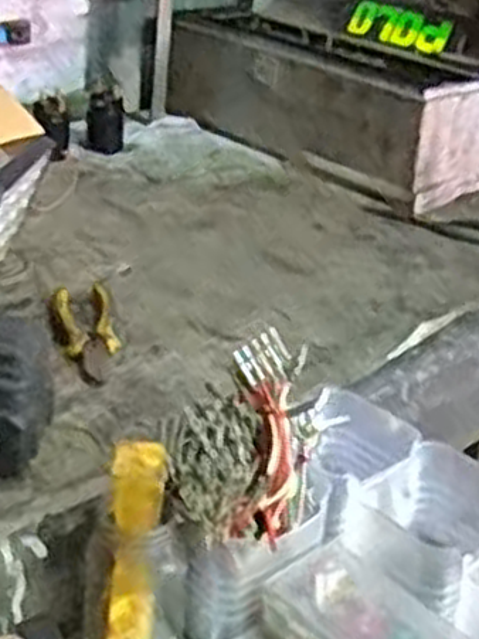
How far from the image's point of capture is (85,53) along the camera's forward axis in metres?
1.403

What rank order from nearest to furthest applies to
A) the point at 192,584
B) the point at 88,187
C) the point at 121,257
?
the point at 192,584, the point at 121,257, the point at 88,187

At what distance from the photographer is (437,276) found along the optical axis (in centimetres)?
109.5

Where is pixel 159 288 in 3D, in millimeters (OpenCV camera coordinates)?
(-77, -31, 1007)

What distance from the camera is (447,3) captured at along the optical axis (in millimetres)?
1454

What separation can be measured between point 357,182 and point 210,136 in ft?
0.791

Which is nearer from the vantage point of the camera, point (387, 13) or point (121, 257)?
point (121, 257)

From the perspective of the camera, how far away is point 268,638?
27.29 inches

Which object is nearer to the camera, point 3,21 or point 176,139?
point 3,21

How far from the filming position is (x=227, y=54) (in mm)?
1398

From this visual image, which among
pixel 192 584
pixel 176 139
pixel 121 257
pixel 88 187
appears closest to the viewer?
pixel 192 584

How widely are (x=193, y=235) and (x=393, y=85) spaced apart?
0.313 meters

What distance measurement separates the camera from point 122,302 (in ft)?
3.173

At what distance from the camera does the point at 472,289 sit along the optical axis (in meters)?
1.074

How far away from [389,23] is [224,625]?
3.283ft

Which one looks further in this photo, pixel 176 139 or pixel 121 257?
pixel 176 139

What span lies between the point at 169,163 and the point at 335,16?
0.402 meters

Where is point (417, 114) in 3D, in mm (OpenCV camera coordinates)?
(207, -238, 1194)

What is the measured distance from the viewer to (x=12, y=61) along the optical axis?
4.349 feet

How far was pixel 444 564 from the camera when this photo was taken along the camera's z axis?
27.28 inches

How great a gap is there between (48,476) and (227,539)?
6.23 inches

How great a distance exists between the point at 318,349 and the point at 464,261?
10.77 inches

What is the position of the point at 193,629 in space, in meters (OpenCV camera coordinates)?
(-0.030, 0.195, 0.703)
